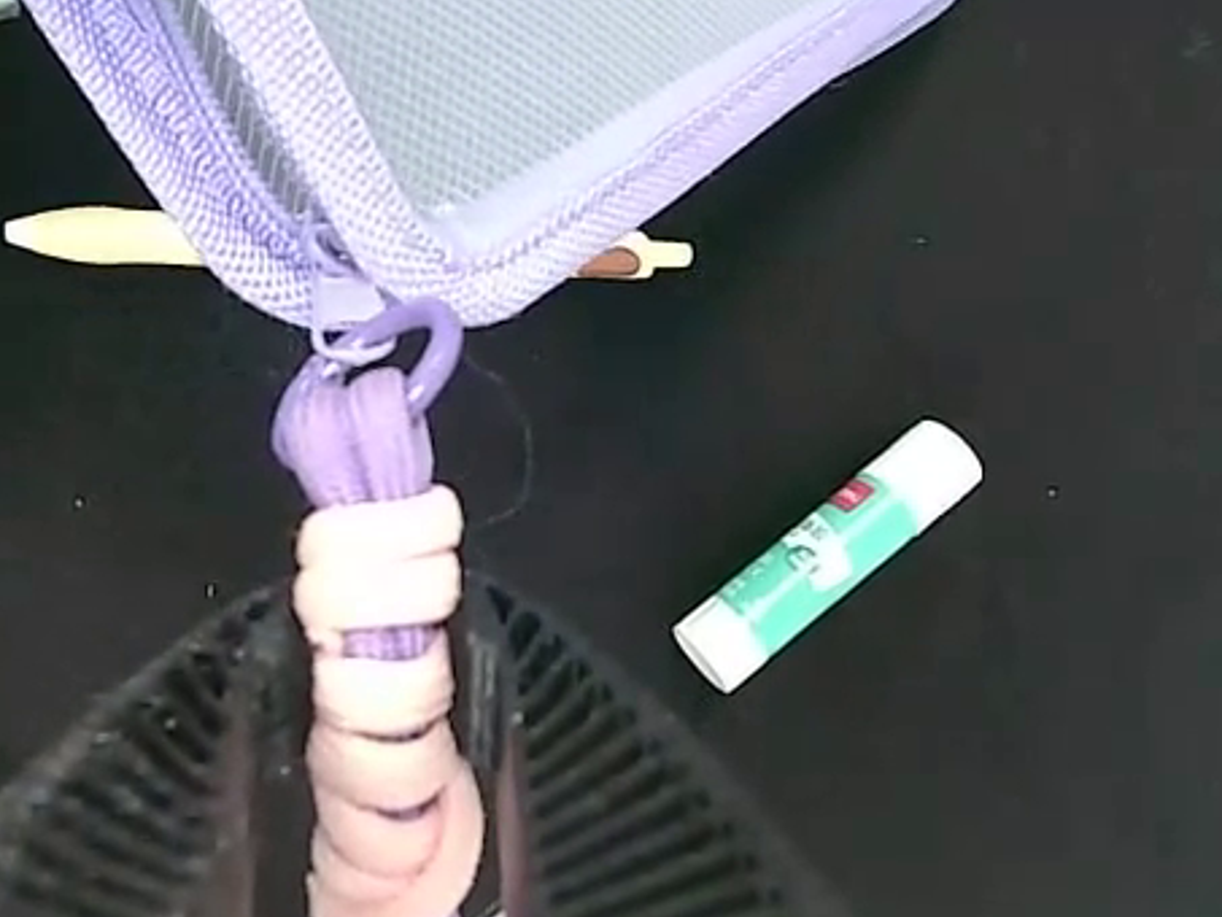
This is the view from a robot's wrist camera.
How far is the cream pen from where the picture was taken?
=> 24.7 centimetres
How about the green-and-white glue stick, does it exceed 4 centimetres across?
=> no
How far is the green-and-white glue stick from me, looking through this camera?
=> 29.9 centimetres
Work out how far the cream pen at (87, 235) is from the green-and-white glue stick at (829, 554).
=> 18.7 centimetres
